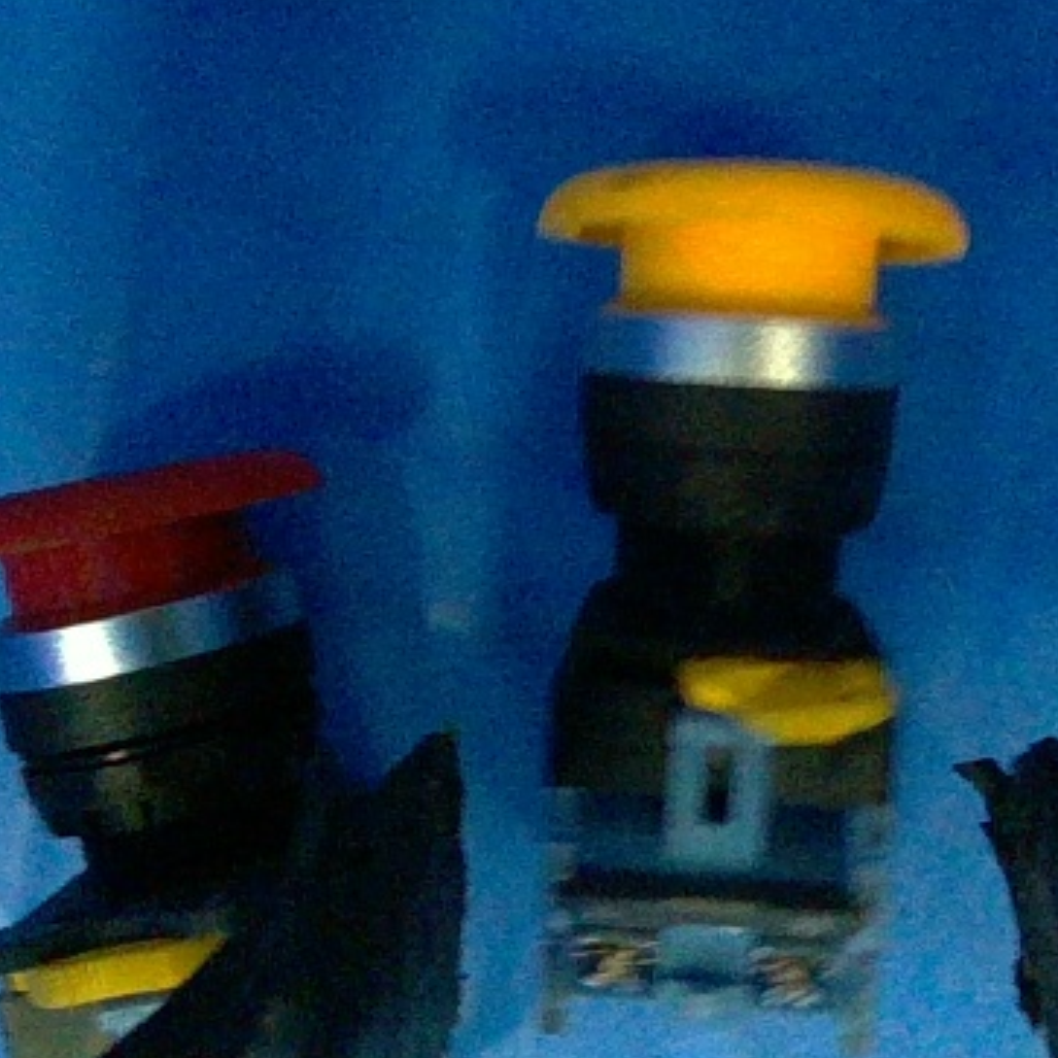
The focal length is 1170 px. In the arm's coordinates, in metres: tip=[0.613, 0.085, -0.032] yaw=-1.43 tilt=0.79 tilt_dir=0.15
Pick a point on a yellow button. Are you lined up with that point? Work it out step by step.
Yellow button: pixel (721, 645)
Spot straight below the gripper: (736, 774)
Gap right in the image ≈ -0.001 m
Gap up in the image ≈ 0.011 m
Image right, in the arm's axes = (cos(yaw), sin(yaw)) = (cos(-1.43), sin(-1.43)) = (0.140, -0.990)
Image up, in the arm's axes = (-sin(yaw), cos(yaw)) = (0.990, 0.140)
Move = gap right * image right + gap up * image up = -0.001 * (0.140, -0.990) + 0.011 * (0.990, 0.140) = (0.011, 0.003) m
Target = tip + move = (0.613, 0.085) + (0.011, 0.003) = (0.624, 0.088) m
Length of the move = sqrt(0.011^2 + 0.003^2) = 0.011 m
Lined up (within 0.02 m)? 0.011 < 0.02, so yes
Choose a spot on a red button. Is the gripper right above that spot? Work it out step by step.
Red button: pixel (126, 645)
Spot straight below the gripper: (736, 774)
Gap right in the image ≈ -0.057 m
Gap up in the image ≈ 0.011 m
Image right, in the arm's axes = (cos(yaw), sin(yaw)) = (cos(-1.43), sin(-1.43)) = (0.140, -0.990)
Image up, in the arm's axes = (-sin(yaw), cos(yaw)) = (0.990, 0.140)
Move = gap right * image right + gap up * image up = -0.057 * (0.140, -0.990) + 0.011 * (0.990, 0.140) = (0.003, 0.058) m
Target = tip + move = (0.613, 0.085) + (0.003, 0.058) = (0.616, 0.143) m
Length of the move = sqrt(0.003^2 + 0.058^2) = 0.058 m
Lined up (within 0.02 m)? 0.058 >= 0.02, so no
